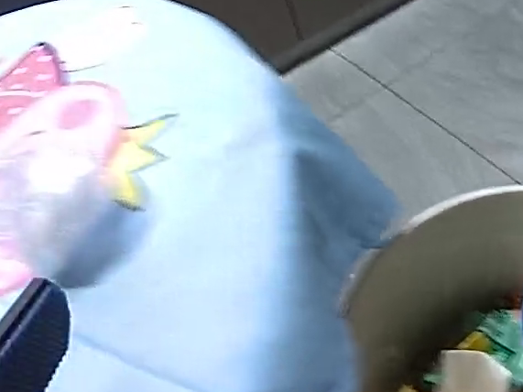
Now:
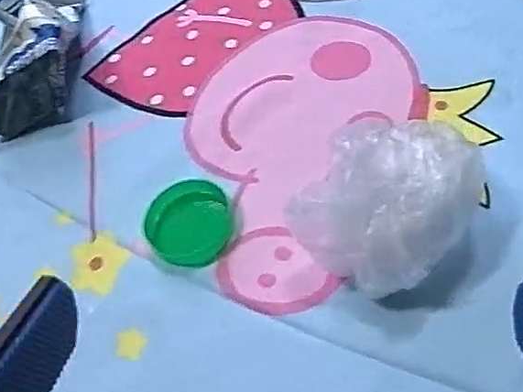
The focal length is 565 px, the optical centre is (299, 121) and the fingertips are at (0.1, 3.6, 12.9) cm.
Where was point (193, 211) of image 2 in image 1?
out of view
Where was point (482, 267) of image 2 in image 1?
[124, 256]
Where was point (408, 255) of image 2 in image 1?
[42, 243]
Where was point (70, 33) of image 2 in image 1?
out of view
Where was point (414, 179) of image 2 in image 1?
[49, 189]
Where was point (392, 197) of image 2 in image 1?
[32, 202]
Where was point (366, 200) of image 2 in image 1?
[19, 204]
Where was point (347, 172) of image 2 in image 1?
[9, 187]
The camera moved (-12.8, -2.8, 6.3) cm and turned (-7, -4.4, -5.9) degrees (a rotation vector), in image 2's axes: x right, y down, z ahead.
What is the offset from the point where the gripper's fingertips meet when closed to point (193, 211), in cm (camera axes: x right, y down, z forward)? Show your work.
Match in image 1: out of view, so can't triangulate
Depth by eye ≈ 22.7 cm
Right of the camera = (x - centre x) * depth / focal length = (193 - 299) * 22.7 / 565 = -4.3 cm
Down from the camera = (y - centre y) * depth / focal length = (211 - 121) * 22.7 / 565 = 3.6 cm
From the fingertips = (right, down, depth) - fingertips = (-4.3, 3.6, 22.7) - (0.1, 3.6, 12.9) = (-4.4, 0.0, 9.8) cm
Between the fingers? no
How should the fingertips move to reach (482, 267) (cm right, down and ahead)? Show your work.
Match in image 1: (124, 256)
Lens distortion: too large to triangulate
Depth by eye ≈ 18.5 cm
Right of the camera ≈ 6.4 cm
Down from the camera ≈ 5.1 cm
From the fingertips = (right, down, depth) - fingertips = (6.4, 5.1, 18.5) - (0.1, 3.6, 12.9) = (6.3, 1.5, 5.6) cm
Between the fingers? no
